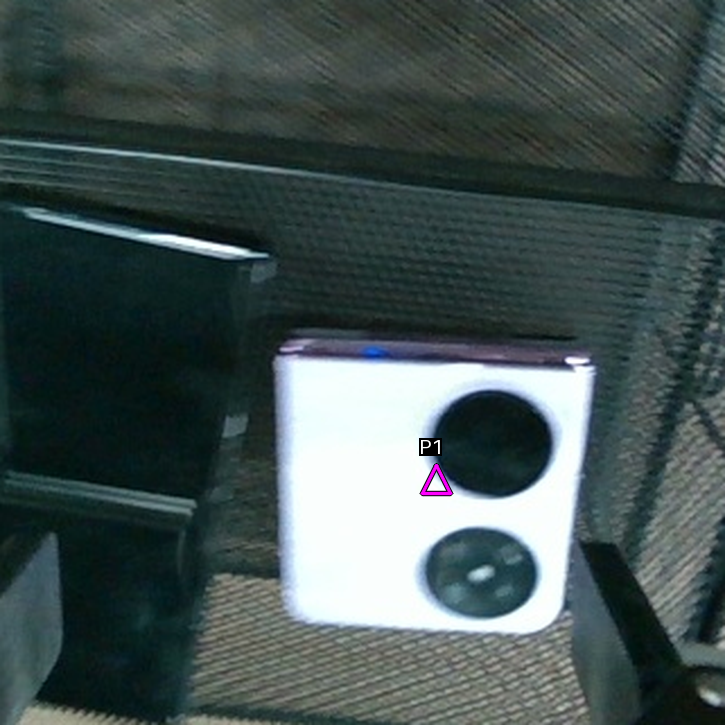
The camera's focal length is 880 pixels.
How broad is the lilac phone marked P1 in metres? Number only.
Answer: 0.076
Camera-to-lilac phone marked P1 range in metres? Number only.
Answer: 0.221
